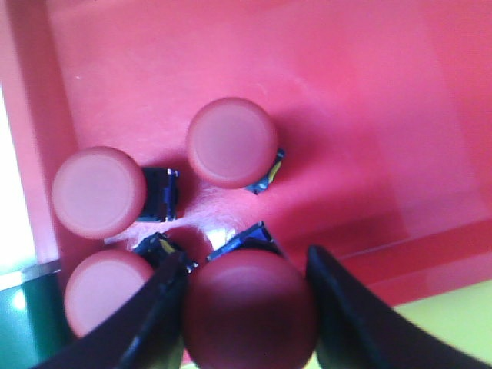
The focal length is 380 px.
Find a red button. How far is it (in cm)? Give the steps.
Location: (250, 308)
Edges: (184, 309), (314, 309)
Size in pixels = 314 − 184 = 130 px
True size ≈ 3.3 cm
Depth = focal length × true size / size in pixels = 380 × 3.3 / 130 = 9.6 cm
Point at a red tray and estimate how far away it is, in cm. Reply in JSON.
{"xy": [368, 99], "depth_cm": 23.2}
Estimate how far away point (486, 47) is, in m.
0.232
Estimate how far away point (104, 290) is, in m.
0.152
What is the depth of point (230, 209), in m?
0.230
